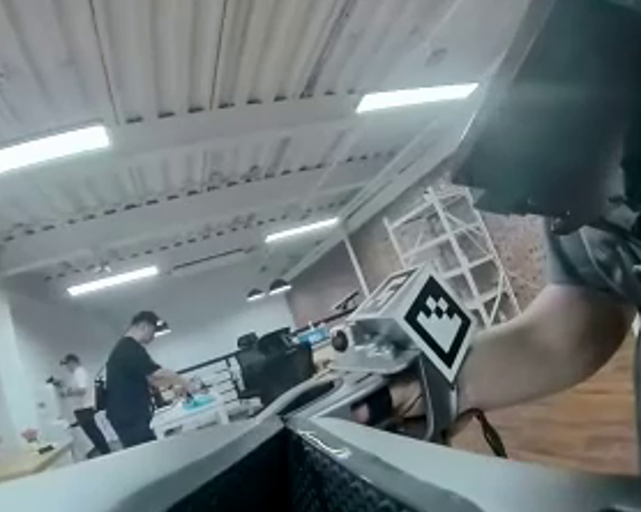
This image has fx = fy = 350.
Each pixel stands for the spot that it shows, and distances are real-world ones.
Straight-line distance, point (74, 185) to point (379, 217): 3.90m.
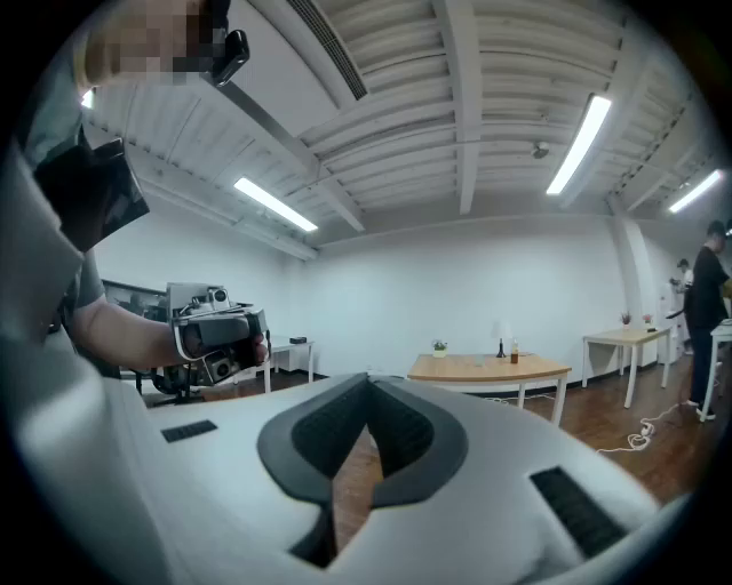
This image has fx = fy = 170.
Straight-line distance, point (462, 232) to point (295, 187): 2.48m.
